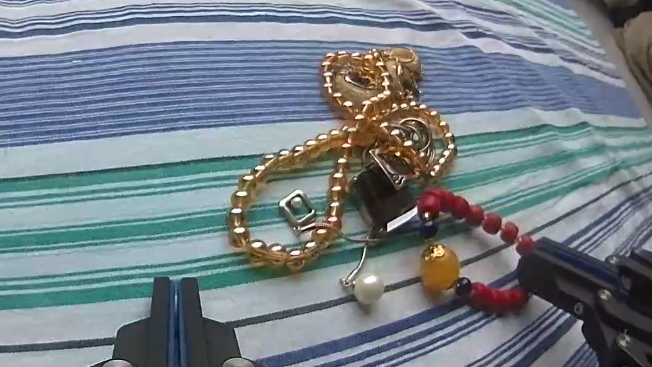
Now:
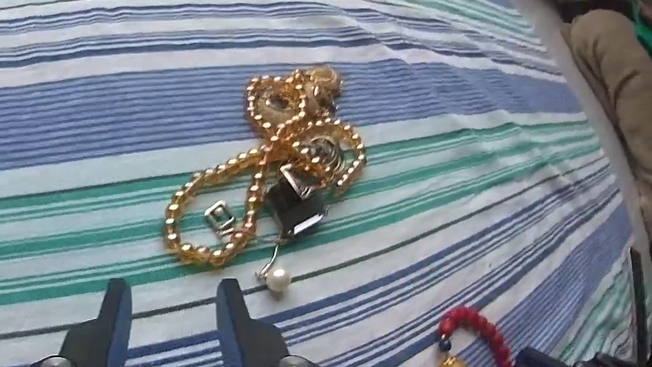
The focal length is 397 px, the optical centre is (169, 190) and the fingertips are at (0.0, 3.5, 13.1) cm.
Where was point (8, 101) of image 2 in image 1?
[42, 69]
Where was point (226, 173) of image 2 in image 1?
[304, 157]
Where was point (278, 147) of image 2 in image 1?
[364, 127]
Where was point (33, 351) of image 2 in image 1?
out of view
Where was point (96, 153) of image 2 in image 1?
[144, 129]
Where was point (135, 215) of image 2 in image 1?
[191, 204]
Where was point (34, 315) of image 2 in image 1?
[56, 324]
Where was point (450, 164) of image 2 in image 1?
[536, 161]
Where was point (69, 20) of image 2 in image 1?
out of view
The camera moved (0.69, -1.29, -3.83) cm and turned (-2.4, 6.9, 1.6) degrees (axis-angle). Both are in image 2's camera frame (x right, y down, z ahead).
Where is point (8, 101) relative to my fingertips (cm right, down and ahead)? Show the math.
Match in image 1: (42, 69)
Lens distortion: large, but it mostly cancels out here
Without the rotation = (42, 69) rotated by (2.4, -6.9, -1.6) degrees = (-19, 49)
Parallax in y = 49 - 101 = -52 px
Pixels from centre = 49 - 190 = -141 px
Depth = (focal length × move down - pixels from centre × move ahead) / parallax = (397 × (-1.29) - (-141) × (-3.83)) / (-52) = (-512.13 - 540.03) / (-52) = -1052.16 / (-52) = 20.2 cm
Right of the camera ≈ -8.9 cm
Down from the camera ≈ -4.9 cm
From the fingertips = (right, down, depth) - fingertips = (-8.9, -4.9, 20.2) - (0.0, 3.5, 13.1) = (-8.9, -8.4, 7.1) cm
Would the fingertips close on that exact spot? no
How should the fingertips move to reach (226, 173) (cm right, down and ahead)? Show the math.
Match in image 1: (304, 157)
Lens distortion: small
Without the rotation = (304, 157) rotated by (2.4, -6.9, -1.6) degrees = (252, 139)
Parallax in y = 139 - 173 = -34 px
Pixels from centre = 139 - 190 = -51 px
Depth = (focal length × move down - pixels from centre × move ahead) / parallax = (397 × (-1.29) - (-51) × (-3.83)) / (-34) = (-512.13 - 195.33) / (-34) = -707.46 / (-34) = 20.8 cm
Right of the camera = (x - centre x) × depth / focal length = (226 - 169) × 20.8 / 397 = 3.0 cm
Down from the camera = (y - centre y) × depth / focal length = (173 - 190) × 20.8 / 397 = -0.9 cm
From the fingertips = (right, down, depth) - fingertips = (3.0, -0.9, 20.8) - (0.0, 3.5, 13.1) = (3.0, -4.4, 7.7) cm
Would the fingertips close on that exact spot? no
